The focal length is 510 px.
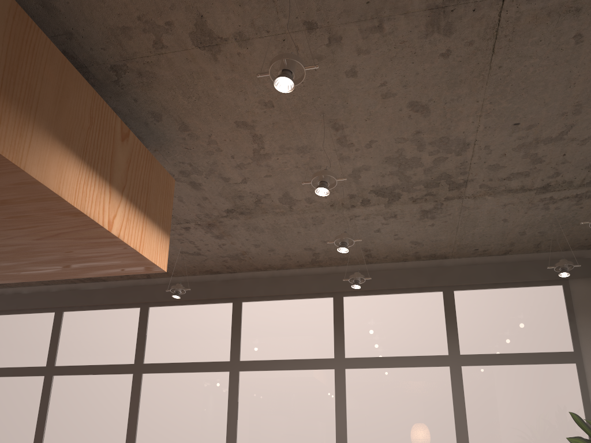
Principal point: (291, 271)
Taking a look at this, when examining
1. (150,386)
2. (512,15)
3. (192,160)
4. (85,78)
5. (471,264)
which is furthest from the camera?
(150,386)

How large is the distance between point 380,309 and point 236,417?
5.52ft

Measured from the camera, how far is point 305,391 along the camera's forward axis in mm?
4693

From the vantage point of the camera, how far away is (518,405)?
4.26 metres

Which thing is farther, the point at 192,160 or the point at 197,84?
the point at 192,160

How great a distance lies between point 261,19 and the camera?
83.6 inches

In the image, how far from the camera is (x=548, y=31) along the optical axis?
7.13ft

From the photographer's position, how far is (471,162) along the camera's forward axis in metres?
3.18

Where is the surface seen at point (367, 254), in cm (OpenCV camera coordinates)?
(70, -15, 471)

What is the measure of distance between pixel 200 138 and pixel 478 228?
2.39 metres

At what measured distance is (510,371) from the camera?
4.36 metres

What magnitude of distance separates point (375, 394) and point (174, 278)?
239 centimetres

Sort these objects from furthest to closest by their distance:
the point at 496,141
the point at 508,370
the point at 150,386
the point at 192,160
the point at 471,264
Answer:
the point at 150,386 → the point at 471,264 → the point at 508,370 → the point at 192,160 → the point at 496,141

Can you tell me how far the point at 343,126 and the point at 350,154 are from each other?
296 mm

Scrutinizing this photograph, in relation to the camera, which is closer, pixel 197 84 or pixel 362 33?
pixel 362 33

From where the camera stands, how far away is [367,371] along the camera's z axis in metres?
4.63

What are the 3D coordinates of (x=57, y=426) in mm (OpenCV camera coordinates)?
(-2359, 1566, 5125)

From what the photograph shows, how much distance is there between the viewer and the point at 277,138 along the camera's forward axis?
2.95m

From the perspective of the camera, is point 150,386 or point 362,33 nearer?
point 362,33

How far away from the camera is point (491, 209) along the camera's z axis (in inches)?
149

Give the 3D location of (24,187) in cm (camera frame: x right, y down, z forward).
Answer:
(-100, -31, 190)

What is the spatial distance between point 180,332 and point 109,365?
816 millimetres

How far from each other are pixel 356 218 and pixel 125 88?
2010mm
